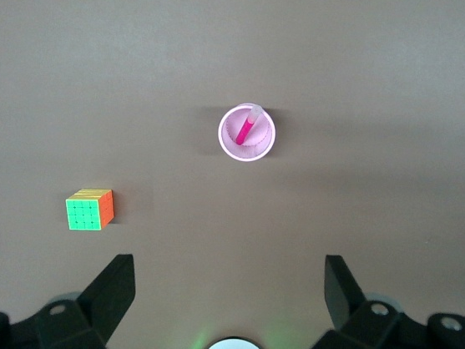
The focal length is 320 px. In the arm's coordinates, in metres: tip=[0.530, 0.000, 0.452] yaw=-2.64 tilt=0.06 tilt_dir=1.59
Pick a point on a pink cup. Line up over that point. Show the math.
Pink cup: at (265, 144)
Where the gripper would land: (251, 157)
Error right in the image ≈ 0.024 m
Error up in the image ≈ 0.017 m
Image right, in the arm's axes = (cos(yaw), sin(yaw)) = (cos(-2.64), sin(-2.64)) = (-0.877, -0.481)
Image up, in the arm's axes = (-sin(yaw), cos(yaw)) = (0.481, -0.877)
Move = error right × image right + error up × image up = 0.024 × (-0.877, -0.481) + 0.017 × (0.481, -0.877) = (-0.013, -0.026) m
Goal = tip + move = (0.530, 0.000) + (-0.013, -0.026) = (0.517, -0.026) m
Length of the move = √((-0.013)² + (-0.026)²) = 0.029 m
Lined up to begin with (within 0.02 m)? 0.029 ≥ 0.02, so no
